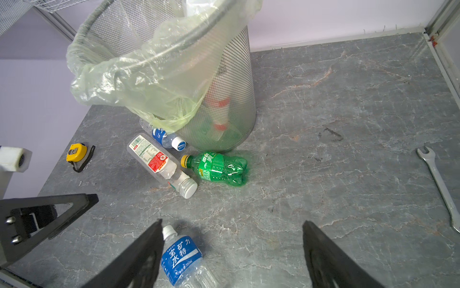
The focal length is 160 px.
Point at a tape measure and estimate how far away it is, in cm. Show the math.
Position in the image: (79, 156)
Edge pixels: (68, 151), (89, 160)
Apparent size = √((89 − 68)² + (160 − 151)²) = 23 px
Physical size ≈ 8.0 cm
Distance from the camera = focal length × physical size / apparent size = 160 × 8.0 / 23 = 55.7 cm
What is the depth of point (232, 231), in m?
0.335
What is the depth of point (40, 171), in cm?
56.1
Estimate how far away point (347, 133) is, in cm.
35.9
